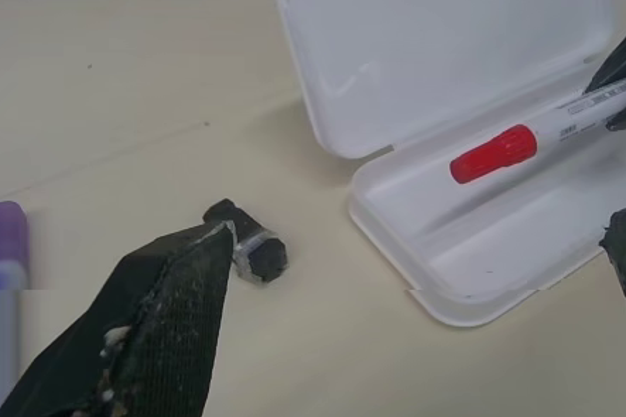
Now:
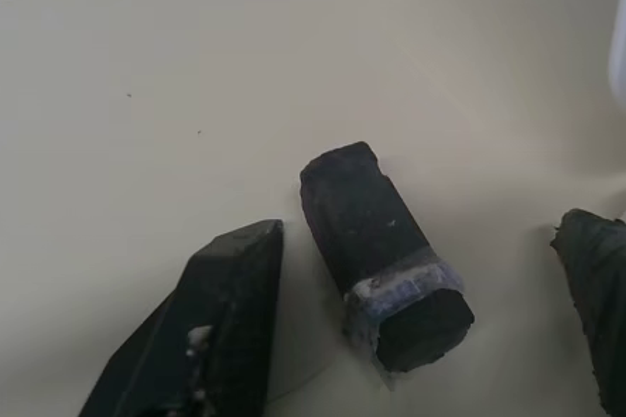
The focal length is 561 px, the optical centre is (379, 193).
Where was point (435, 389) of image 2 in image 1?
[283, 285]
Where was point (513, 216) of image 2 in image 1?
[306, 211]
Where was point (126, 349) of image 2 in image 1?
on the gripper
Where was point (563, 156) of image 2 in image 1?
[325, 179]
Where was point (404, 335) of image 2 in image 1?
[259, 260]
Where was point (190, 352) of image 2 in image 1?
on the gripper
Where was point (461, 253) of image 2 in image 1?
[284, 232]
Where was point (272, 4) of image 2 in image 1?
[165, 151]
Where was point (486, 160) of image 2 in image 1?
[289, 191]
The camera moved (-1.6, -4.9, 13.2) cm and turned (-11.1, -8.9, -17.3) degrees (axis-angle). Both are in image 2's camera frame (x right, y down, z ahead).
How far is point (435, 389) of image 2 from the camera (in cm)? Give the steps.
Match in image 1: (283, 285)
Lens distortion: small
Without the rotation = (283, 285) rotated by (11.1, 8.9, 17.3) degrees = (364, 157)
Shift in y = 157 - 389 = -232 px
Pixels from centre = 157 - 193 = -36 px
Depth = (focal length × move down - pixels from centre × move ahead) / shift = (561 × (-4.9) - (-36) × 13.2) / (-232) = (-2748.9 - (-475.2)) / (-232) = -2273.7 / (-232) = 9.8 cm
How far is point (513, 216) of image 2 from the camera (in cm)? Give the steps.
Match in image 1: (306, 211)
Lens distortion: small
Without the rotation = (306, 211) rotated by (11.1, 8.9, 17.3) degrees = (406, 94)
Shift in y = 94 - 216 = -122 px
Pixels from centre = 94 - 193 = -99 px
Depth = (focal length × move down - pixels from centre × move ahead) / shift = (561 × (-4.9) - (-99) × 13.2) / (-122) = (-2748.9 - (-1306.8)) / (-122) = -1442.1 / (-122) = 11.8 cm
